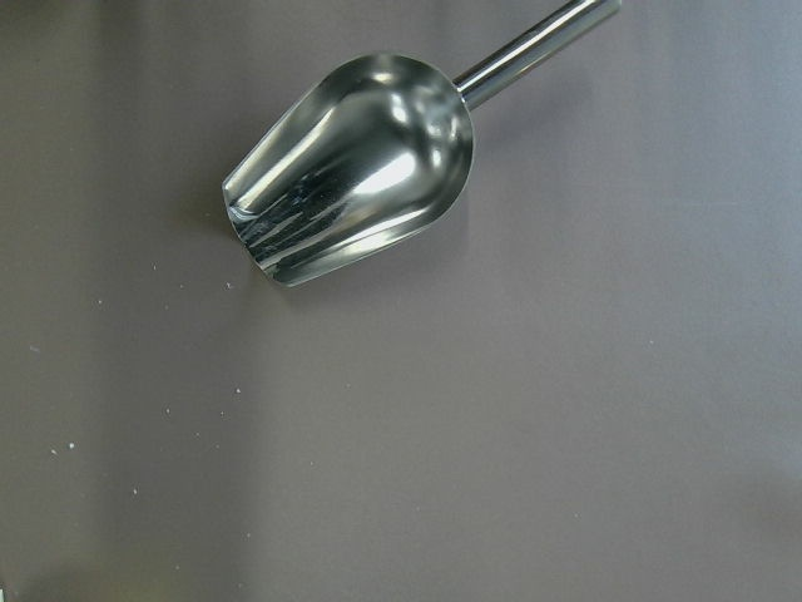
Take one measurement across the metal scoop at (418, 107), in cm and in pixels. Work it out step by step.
Physical span ≈ 7.8 cm
Edges: (374, 54), (469, 169)
Span in pixels = sqrt((469 - 374)^2 + (169 - 54)^2) = 149 px
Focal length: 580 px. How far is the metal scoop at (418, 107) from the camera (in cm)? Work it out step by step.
Distance from the camera = focal length * physical span / span in pixels = 580 * 7.8 / 149 = 30.4 cm
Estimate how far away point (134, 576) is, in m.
0.343
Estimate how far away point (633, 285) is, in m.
0.354
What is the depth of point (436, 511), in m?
0.351
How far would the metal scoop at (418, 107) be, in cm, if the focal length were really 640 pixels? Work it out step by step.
Distance from the camera = focal length * physical span / span in pixels = 640 * 7.8 / 149 = 33.5 cm
